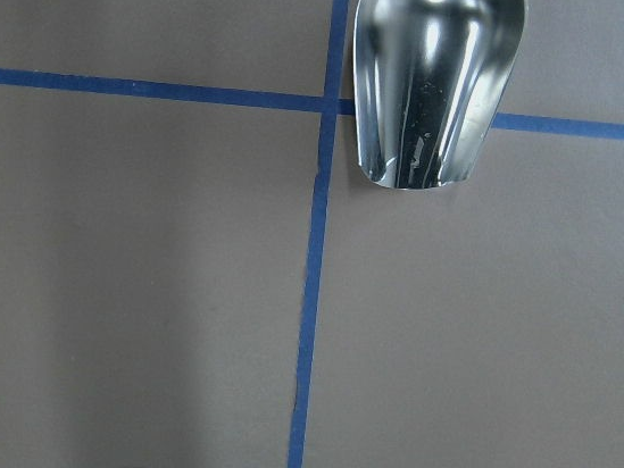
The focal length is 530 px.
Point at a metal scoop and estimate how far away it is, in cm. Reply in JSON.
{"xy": [440, 13], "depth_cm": 30.7}
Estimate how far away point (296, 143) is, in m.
0.34
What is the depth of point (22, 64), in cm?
33.3
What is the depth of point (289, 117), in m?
0.34
